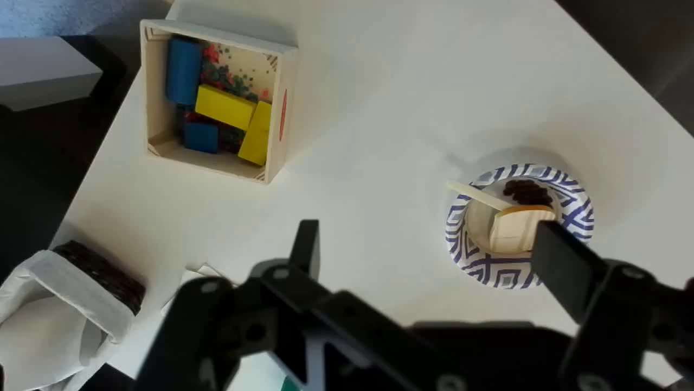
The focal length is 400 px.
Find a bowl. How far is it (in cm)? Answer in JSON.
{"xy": [502, 270], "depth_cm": 46.0}
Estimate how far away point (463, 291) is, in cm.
50.1
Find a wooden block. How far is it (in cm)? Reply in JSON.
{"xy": [220, 105], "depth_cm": 42.1}
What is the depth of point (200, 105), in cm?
42.3
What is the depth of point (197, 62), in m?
0.409
